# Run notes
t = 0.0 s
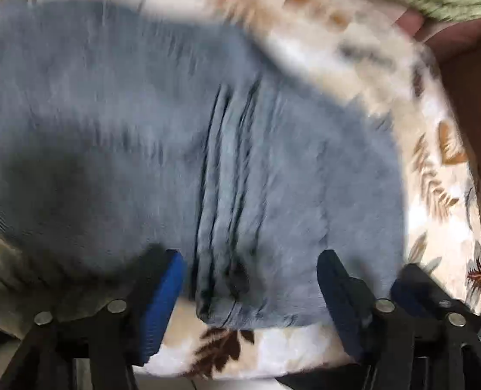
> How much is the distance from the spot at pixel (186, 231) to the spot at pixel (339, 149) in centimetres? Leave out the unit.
15.0
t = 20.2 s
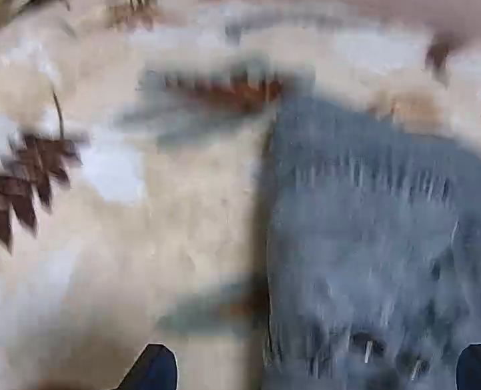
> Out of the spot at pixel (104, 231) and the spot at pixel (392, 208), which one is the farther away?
spot at pixel (104, 231)
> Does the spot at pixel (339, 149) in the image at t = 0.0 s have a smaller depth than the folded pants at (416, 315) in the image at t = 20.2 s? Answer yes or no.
No
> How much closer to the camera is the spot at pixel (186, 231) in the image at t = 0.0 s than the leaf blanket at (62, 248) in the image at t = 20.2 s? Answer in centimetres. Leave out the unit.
7.0
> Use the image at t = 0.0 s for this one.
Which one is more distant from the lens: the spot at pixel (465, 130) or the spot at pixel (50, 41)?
spot at pixel (465, 130)
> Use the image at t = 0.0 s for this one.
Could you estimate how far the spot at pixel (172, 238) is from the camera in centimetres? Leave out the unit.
13.4
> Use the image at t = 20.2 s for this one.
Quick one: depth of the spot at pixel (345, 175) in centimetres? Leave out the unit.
20.1
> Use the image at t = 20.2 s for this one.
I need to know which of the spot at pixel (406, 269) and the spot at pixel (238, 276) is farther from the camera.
spot at pixel (238, 276)
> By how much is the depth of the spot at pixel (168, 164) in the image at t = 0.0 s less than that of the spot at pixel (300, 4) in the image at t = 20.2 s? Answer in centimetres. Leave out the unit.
34.1
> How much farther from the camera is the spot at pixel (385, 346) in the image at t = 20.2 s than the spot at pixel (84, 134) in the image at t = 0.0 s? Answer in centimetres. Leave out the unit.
2.4
